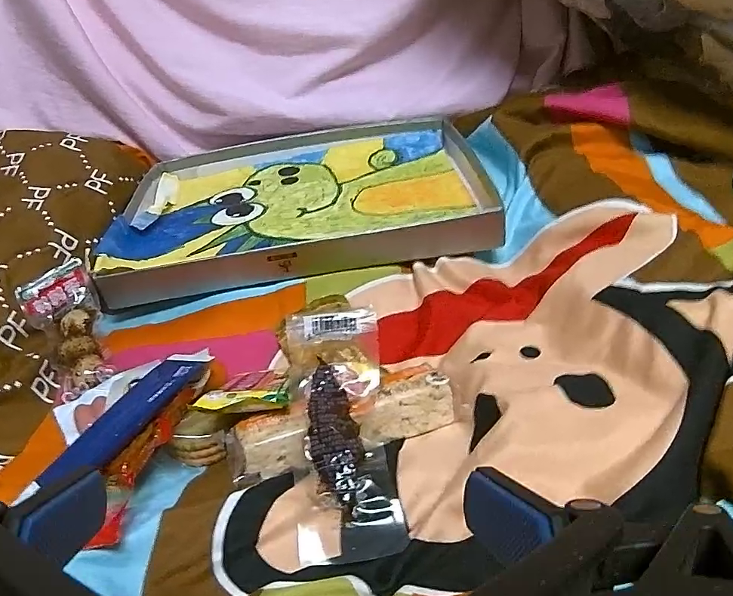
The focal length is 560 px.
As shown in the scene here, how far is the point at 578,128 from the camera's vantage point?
0.514m

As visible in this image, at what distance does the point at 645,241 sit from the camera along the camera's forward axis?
0.371 m

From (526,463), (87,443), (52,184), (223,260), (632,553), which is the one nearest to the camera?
(632,553)

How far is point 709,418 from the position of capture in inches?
8.95

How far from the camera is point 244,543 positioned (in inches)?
9.77

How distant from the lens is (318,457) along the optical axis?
0.893 feet

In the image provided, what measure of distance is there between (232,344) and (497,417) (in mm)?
214

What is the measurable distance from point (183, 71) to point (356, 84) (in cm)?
21.6

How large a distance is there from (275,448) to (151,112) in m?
0.526

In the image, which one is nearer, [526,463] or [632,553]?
[632,553]

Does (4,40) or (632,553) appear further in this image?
(4,40)

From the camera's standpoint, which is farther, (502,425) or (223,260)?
(223,260)

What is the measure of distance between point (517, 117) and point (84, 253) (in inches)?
17.81

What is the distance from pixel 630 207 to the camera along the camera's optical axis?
0.404 meters

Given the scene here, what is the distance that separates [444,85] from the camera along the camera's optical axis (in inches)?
26.51

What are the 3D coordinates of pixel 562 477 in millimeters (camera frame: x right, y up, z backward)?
(91, -79, -236)

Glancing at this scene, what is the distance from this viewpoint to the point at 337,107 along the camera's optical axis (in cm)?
66.1

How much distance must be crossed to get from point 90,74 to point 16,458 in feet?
1.646

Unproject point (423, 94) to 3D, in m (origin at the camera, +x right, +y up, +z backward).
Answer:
(0.076, 0.254, -0.670)

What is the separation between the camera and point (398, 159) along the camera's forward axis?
613 mm

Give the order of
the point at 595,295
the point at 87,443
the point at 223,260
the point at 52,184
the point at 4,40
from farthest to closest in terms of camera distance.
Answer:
the point at 4,40 > the point at 52,184 > the point at 223,260 > the point at 595,295 > the point at 87,443

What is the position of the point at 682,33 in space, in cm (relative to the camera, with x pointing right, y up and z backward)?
(31.9, 26.0, -44.2)

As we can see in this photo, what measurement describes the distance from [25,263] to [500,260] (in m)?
0.415
